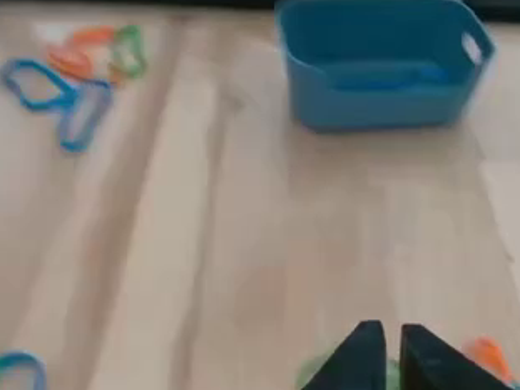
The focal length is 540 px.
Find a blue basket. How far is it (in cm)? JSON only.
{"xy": [387, 52], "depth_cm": 45.9}
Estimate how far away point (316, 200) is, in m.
0.362
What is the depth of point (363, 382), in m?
0.076
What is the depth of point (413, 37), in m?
0.454
